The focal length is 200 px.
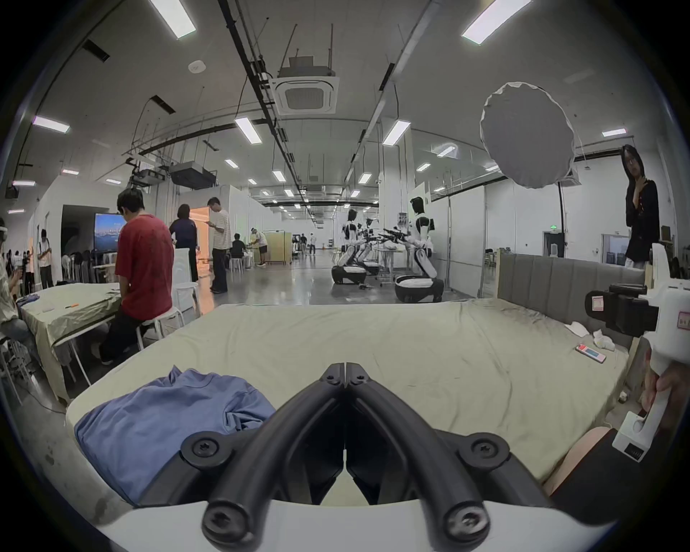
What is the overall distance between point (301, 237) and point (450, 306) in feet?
24.086

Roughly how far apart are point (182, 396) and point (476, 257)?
3.491 metres

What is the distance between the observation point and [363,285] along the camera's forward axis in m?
3.896

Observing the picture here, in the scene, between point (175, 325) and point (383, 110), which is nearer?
point (175, 325)

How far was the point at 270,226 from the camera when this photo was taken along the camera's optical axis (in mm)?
7840

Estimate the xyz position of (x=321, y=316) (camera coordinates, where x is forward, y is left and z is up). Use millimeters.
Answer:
(1003, 121, -200)

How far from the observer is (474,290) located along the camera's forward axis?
2834 millimetres

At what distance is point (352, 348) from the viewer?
0.678 m

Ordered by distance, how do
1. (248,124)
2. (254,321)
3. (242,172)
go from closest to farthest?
(254,321)
(248,124)
(242,172)

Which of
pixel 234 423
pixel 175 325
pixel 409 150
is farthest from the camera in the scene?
pixel 409 150

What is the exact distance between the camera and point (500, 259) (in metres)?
1.261

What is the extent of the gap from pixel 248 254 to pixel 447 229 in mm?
6160

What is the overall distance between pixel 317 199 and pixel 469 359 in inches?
351.77

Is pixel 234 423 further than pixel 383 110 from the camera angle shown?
No

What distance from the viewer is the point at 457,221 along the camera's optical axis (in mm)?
3214

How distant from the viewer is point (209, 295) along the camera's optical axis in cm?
317.6

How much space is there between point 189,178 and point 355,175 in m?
6.563

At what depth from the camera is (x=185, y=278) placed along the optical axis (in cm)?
220.4

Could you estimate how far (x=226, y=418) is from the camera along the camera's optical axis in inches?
10.83

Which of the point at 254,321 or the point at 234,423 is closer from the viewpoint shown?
the point at 234,423

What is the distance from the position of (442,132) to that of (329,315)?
8263 millimetres

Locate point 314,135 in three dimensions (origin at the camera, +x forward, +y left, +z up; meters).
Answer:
(6.518, 1.164, 5.369)

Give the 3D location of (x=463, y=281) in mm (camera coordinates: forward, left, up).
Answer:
(3168, -2048, -82)
